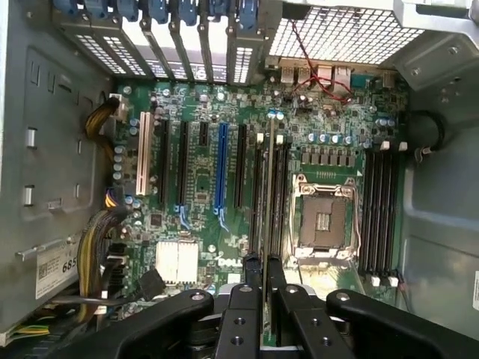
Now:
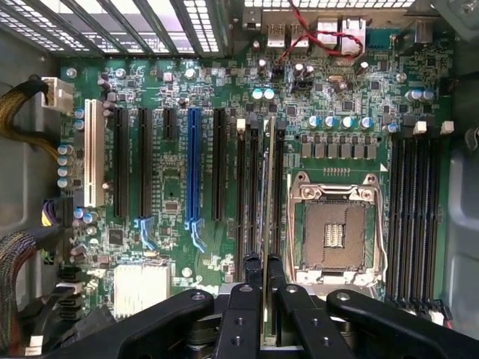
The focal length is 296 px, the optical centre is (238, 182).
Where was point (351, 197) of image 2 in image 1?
[336, 194]
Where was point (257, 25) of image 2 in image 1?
[275, 67]
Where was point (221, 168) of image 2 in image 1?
[242, 169]
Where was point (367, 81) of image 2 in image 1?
[349, 110]
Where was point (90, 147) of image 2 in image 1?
[143, 149]
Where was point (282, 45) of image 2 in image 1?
[291, 81]
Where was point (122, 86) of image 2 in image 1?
[167, 103]
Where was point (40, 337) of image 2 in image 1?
[106, 292]
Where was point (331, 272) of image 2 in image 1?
[320, 249]
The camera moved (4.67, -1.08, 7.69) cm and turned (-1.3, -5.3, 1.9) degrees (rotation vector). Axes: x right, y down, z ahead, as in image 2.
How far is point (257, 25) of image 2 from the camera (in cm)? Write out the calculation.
Match in image 1: (275, 67)
Lens distortion: small
With the camera's turn undone = (275, 67) rotated by (1.3, 5.3, -1.9) degrees = (300, 56)
Disparity in x = 300 - 257 = 43 px
Pixels from centre = 300 - 238 = 62 px
Depth = (focal length * move right - pixels from centre * move ahead) / disparity = (296 * 4.67 - 62 * 7.69) / 43 = (1382.32 - 476.78) / 43 = 905.54 / 43 = 21.1 cm
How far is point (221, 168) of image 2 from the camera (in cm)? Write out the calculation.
Match in image 1: (242, 169)
Lens distortion: small
With the camera's turn undone = (242, 169) rotated by (1.3, 5.3, -1.9) degrees = (269, 162)
Disparity in x = 269 - 221 = 48 px
Pixels from centre = 269 - 238 = 31 px
Depth = (focal length * move right - pixels from centre * move ahead) / disparity = (296 * 4.67 - 31 * 7.69) / 48 = (1382.32 - 238.39) / 48 = 1143.93 / 48 = 23.8 cm
